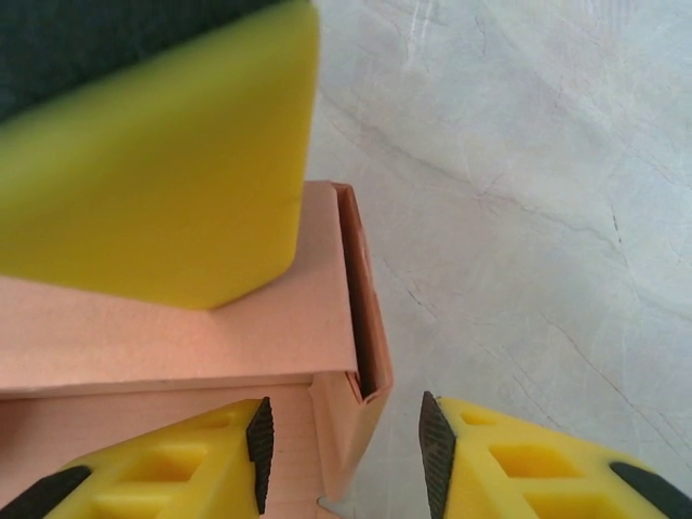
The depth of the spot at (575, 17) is 32.2 cm.
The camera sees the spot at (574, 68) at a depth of 28.4 cm.
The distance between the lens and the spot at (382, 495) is 14.1 cm.
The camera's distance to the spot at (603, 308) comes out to 18.5 cm.
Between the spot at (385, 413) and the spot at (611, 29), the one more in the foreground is the spot at (385, 413).
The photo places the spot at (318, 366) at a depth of 6.4 cm.
